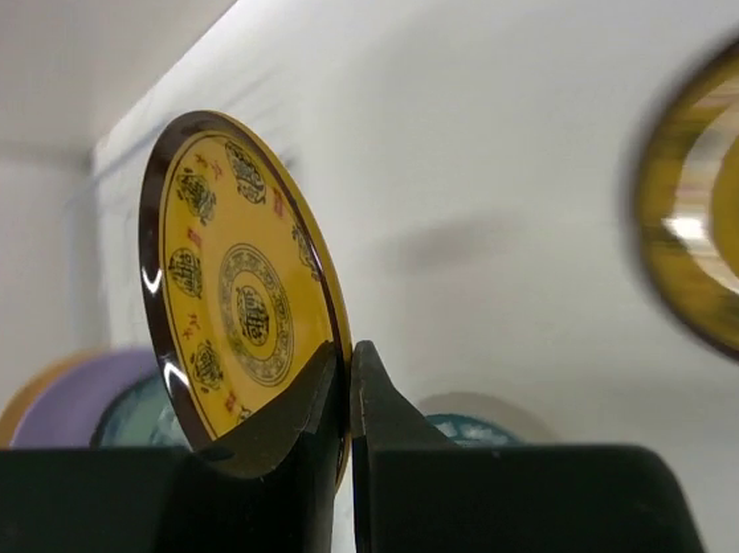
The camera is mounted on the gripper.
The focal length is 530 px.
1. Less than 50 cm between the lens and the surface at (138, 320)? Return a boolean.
false
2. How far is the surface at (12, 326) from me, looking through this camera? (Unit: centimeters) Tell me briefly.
Its depth is about 80 cm.
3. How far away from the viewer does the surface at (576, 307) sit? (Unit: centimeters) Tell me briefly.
About 28 cm from the camera.
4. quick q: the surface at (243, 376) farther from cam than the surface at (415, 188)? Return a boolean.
false
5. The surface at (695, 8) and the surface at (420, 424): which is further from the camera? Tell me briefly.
the surface at (695, 8)
